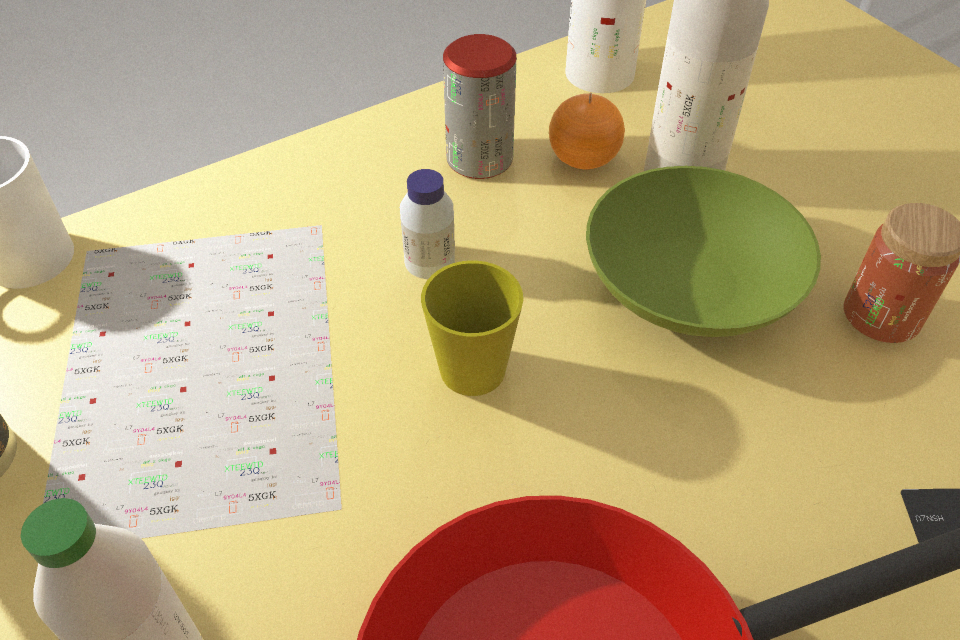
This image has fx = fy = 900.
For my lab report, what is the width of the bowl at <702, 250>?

19 centimeters

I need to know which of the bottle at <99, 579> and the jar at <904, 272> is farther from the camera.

I'd go with the jar.

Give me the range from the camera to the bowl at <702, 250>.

It's roughly 80 centimeters from the lens.

